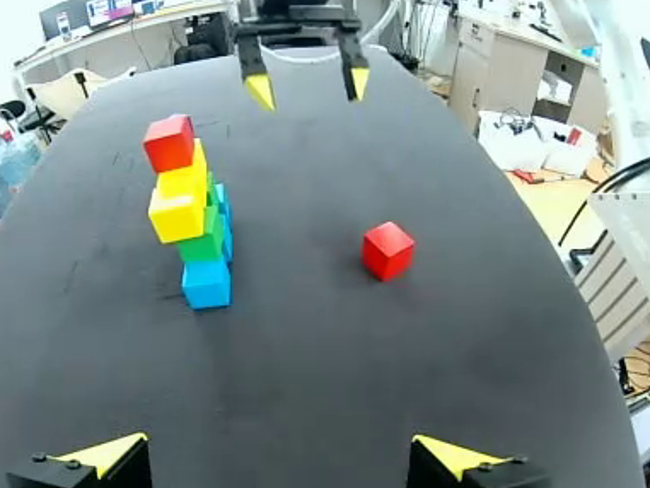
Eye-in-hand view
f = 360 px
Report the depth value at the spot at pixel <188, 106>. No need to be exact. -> 54 cm
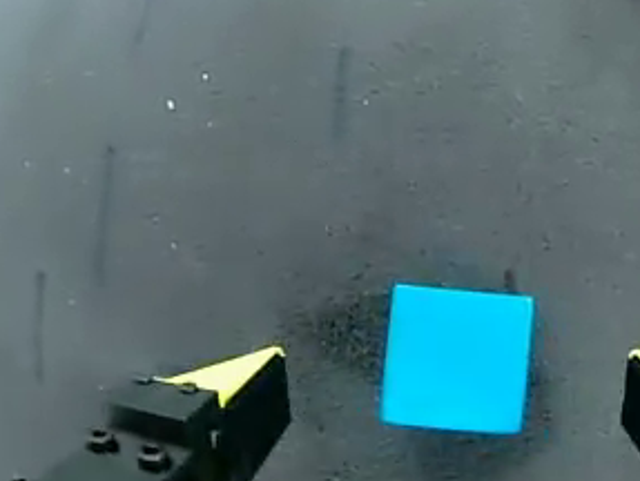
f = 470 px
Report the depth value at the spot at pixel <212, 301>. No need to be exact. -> 14 cm
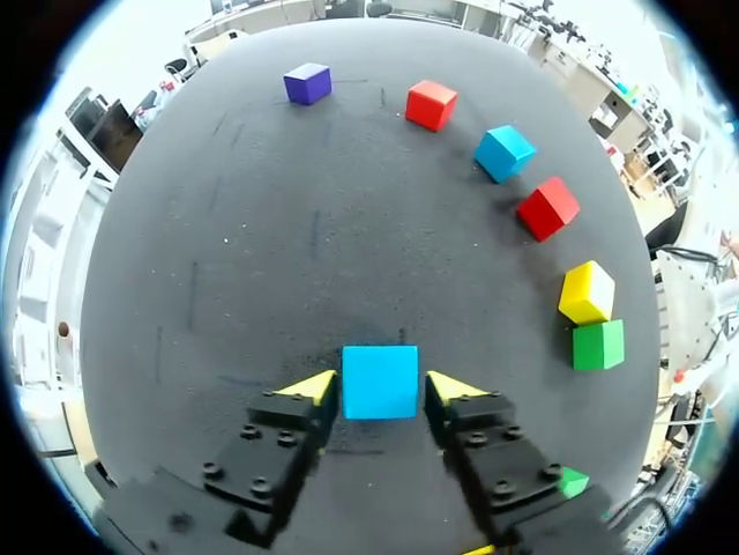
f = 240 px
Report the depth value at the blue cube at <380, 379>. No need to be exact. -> 9 cm
